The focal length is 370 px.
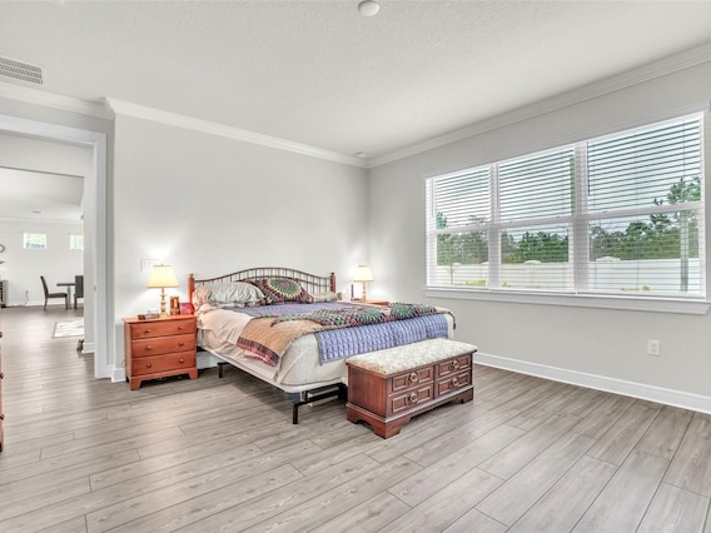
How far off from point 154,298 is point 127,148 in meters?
1.61

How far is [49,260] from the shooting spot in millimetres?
10827

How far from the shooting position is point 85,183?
16.0ft

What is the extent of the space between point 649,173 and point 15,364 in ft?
22.8

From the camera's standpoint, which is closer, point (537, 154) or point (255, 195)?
point (537, 154)

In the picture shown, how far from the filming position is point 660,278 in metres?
3.18

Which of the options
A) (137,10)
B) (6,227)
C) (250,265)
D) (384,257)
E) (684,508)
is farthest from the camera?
(6,227)

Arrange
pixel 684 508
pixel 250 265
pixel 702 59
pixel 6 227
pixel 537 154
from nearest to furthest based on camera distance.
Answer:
1. pixel 684 508
2. pixel 702 59
3. pixel 537 154
4. pixel 250 265
5. pixel 6 227

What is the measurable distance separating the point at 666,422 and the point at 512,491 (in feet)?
5.53

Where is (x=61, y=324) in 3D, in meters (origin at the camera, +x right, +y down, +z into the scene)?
(-5.85, 1.16, 7.13)

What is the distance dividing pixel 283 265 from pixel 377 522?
12.1 ft

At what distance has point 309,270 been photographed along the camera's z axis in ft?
17.3

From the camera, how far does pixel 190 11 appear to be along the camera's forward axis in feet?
7.83

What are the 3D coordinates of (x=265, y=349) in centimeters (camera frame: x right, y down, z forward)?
(-67, 63, 273)

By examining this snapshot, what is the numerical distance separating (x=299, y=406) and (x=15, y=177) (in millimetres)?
6600

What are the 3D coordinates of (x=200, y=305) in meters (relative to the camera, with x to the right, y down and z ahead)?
(-1.68, 0.43, 3.94)

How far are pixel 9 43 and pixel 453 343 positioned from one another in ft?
13.8

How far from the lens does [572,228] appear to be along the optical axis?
3723 mm

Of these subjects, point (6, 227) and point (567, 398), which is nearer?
point (567, 398)

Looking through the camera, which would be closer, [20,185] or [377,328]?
[377,328]

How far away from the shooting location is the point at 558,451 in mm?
2341

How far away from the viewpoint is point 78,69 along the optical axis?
9.98 feet

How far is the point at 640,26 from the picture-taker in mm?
2639
